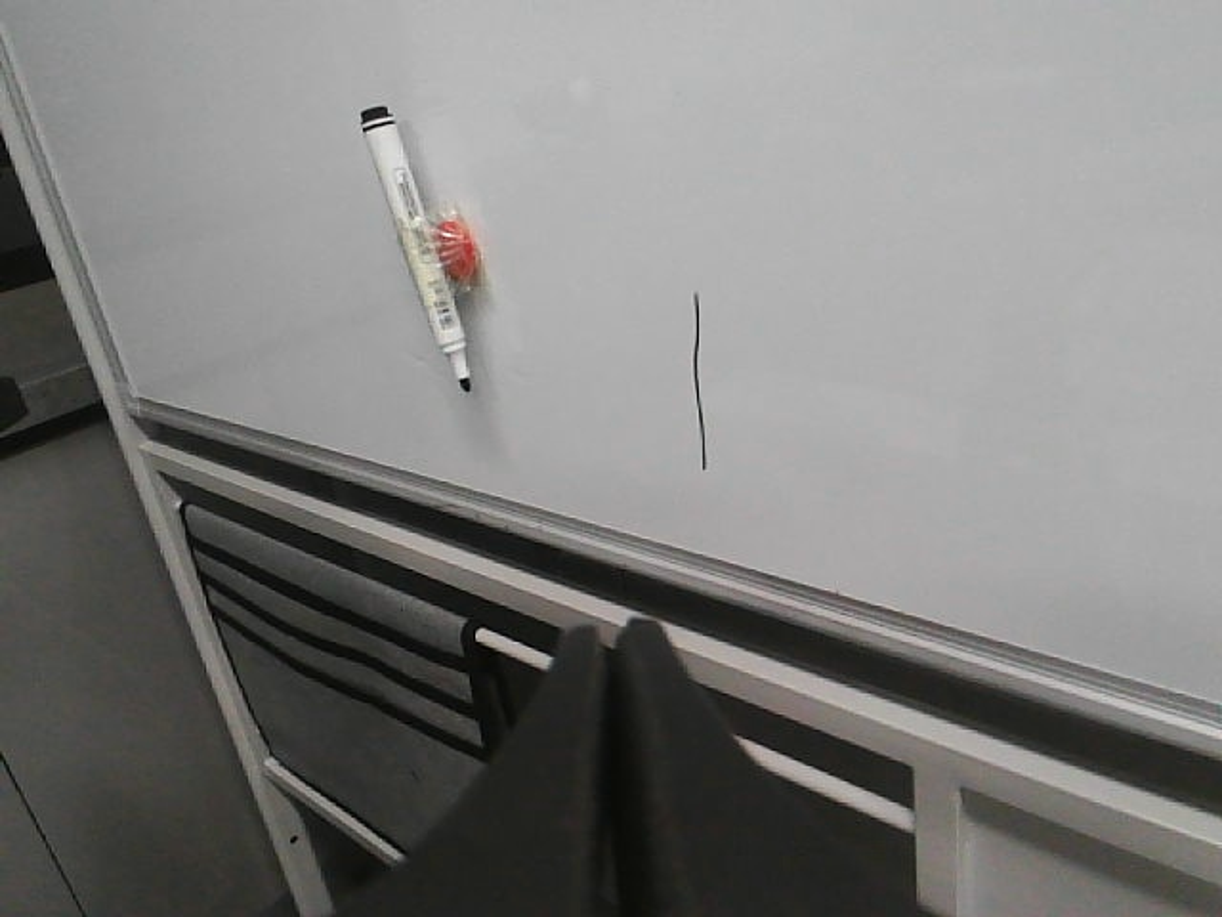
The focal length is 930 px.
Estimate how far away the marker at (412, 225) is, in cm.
43.2
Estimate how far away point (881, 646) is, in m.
0.378
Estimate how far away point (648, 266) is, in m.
0.381
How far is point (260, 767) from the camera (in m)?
0.979
